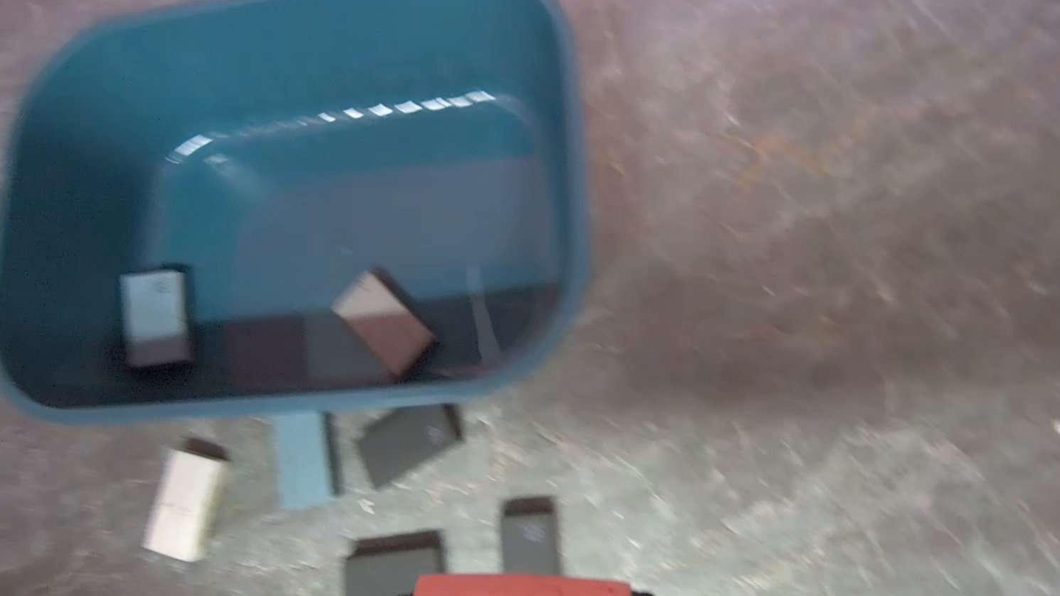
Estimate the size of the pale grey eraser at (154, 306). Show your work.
Actual size ≈ 4.5 cm
Endpoints: (151, 271), (159, 364)
Size in pixels = √((159 − 151)² + (364 − 271)²) = 93 px
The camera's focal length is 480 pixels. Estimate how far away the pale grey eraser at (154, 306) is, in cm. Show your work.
Depth = focal length × actual size ÷ size in pixels = 480 × 4.5 ÷ 93 = 23.2 cm
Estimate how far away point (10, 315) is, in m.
0.197
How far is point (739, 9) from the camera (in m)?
0.239
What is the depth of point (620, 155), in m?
0.235
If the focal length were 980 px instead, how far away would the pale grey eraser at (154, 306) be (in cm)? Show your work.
Depth = focal length × actual size ÷ size in pixels = 980 × 4.5 ÷ 93 = 47.4 cm
